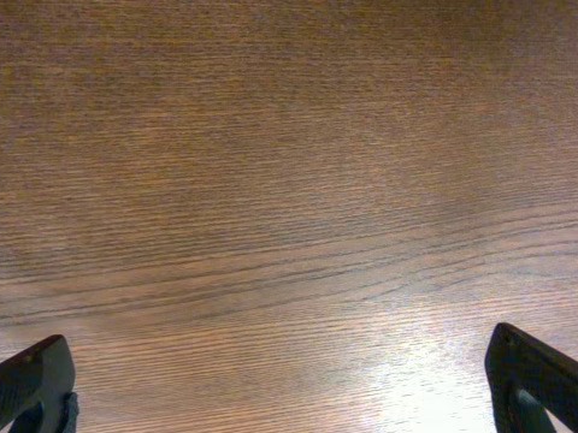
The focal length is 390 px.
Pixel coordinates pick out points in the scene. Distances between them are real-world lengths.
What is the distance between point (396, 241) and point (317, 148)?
64 mm

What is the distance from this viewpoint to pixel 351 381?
213mm

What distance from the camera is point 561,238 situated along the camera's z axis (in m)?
0.23

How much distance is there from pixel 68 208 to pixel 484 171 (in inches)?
7.92

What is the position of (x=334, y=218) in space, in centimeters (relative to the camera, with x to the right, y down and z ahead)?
(2.2, 0.1, 19.2)

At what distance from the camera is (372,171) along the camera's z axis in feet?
0.63

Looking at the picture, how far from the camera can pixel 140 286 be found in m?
0.18

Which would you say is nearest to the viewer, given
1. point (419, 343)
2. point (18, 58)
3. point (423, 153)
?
point (18, 58)

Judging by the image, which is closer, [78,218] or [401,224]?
[78,218]

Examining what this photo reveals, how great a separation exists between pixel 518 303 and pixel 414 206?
0.09 metres

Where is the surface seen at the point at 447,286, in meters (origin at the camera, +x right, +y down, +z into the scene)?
(0.085, 0.038, 0.214)

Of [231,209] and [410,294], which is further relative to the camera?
[410,294]

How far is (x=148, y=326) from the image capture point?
0.18m

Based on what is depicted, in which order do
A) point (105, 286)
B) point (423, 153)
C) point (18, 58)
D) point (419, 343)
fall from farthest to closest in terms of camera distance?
point (419, 343)
point (423, 153)
point (105, 286)
point (18, 58)

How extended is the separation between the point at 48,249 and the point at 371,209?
149 millimetres

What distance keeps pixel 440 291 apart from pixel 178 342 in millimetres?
139

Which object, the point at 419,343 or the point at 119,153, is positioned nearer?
the point at 119,153

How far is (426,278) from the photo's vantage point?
0.21 meters

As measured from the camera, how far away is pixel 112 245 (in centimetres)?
17.0

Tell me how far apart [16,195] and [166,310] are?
3.21 inches

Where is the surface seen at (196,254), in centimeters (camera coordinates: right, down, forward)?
(-4.3, 1.8, 18.0)

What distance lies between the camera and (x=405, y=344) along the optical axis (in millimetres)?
216

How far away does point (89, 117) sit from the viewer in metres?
0.16
